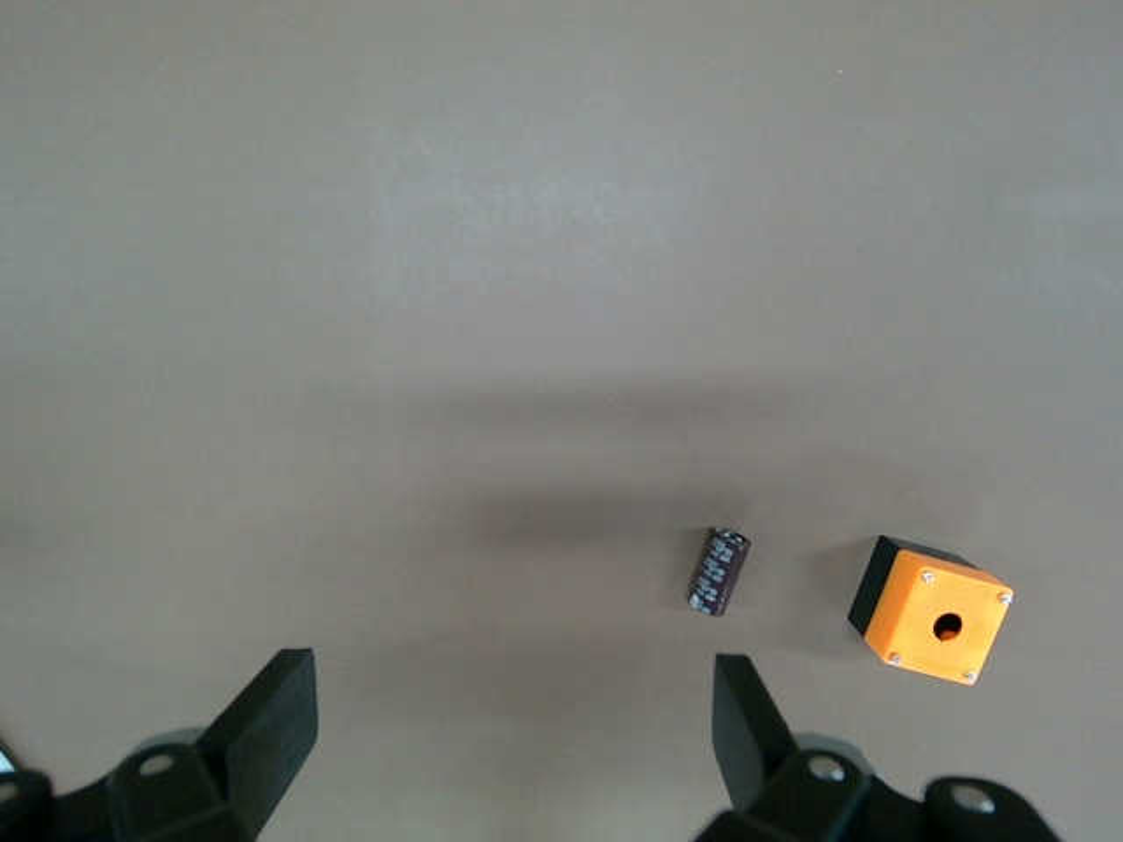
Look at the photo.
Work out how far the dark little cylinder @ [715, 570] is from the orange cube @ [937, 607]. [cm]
15.6 centimetres.
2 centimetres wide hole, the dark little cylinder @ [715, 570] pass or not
Nope.
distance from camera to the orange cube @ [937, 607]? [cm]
47.5 centimetres.
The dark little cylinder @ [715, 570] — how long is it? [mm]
66 millimetres.
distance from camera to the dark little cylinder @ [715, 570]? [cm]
50.5 centimetres.
